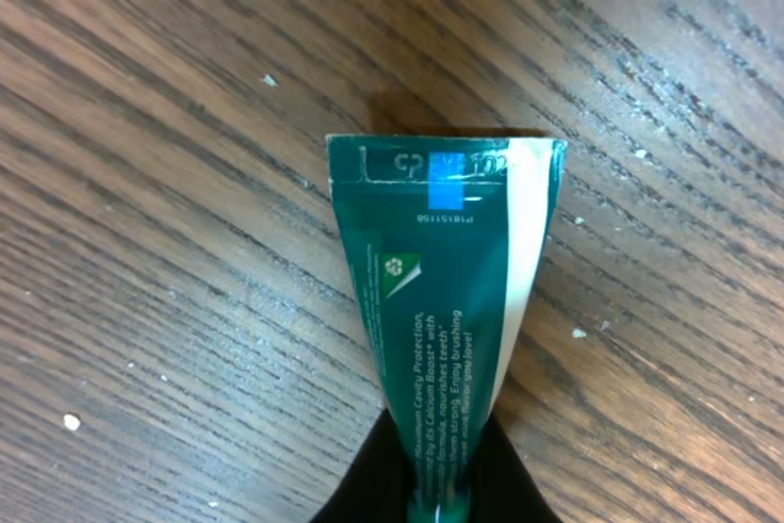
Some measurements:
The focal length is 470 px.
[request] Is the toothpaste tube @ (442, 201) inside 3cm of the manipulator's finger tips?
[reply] no
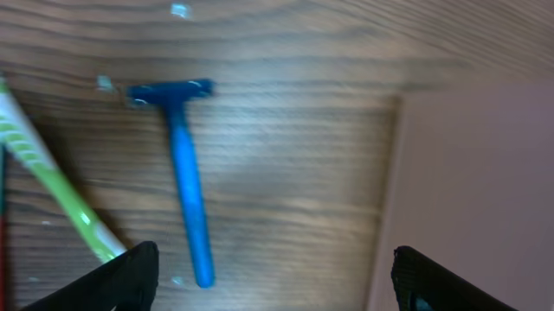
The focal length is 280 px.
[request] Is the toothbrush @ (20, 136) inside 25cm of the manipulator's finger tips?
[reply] yes
